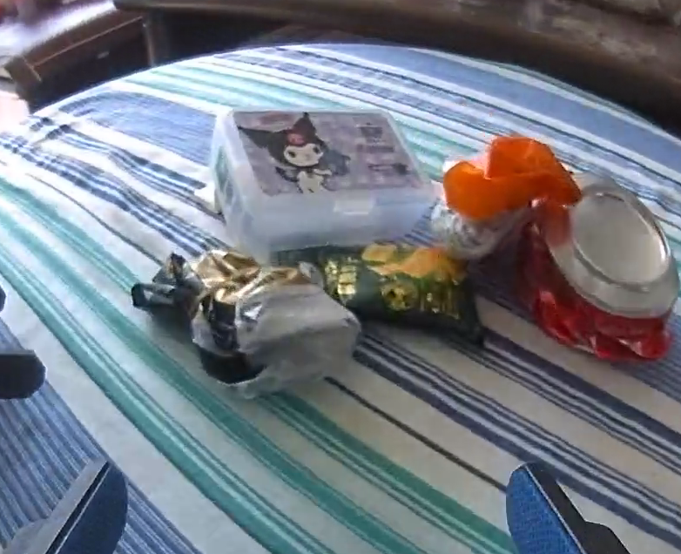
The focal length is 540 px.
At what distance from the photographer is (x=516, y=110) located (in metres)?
0.365

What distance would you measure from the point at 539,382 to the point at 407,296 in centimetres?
6.0

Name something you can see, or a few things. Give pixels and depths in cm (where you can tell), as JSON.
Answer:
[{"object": "clear plastic box", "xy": [319, 183]}, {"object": "crushed red can", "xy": [606, 287], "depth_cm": 17.3}, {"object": "green snack bag", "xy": [406, 287], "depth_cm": 20.3}, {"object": "orange plastic bag", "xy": [502, 179], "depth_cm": 16.8}, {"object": "gold-black crumpled bag", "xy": [266, 314], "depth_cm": 17.4}]

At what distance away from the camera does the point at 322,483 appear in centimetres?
16.3

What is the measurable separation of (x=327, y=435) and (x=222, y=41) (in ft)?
2.065

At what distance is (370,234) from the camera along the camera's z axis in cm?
23.2

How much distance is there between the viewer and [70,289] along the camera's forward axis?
0.231 meters

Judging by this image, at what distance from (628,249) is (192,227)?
0.655ft

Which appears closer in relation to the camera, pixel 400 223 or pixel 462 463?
pixel 462 463

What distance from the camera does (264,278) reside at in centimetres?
18.9

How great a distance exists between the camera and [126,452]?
170 mm

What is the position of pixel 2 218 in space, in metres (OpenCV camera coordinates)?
(-0.204, -0.040, 0.279)

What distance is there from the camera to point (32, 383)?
16.8 cm

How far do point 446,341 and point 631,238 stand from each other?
0.276 feet

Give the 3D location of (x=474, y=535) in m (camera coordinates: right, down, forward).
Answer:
(0.042, 0.079, 0.149)

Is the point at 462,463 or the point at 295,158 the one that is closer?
the point at 462,463

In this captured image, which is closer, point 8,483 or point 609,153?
point 8,483

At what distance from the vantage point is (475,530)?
0.493ft
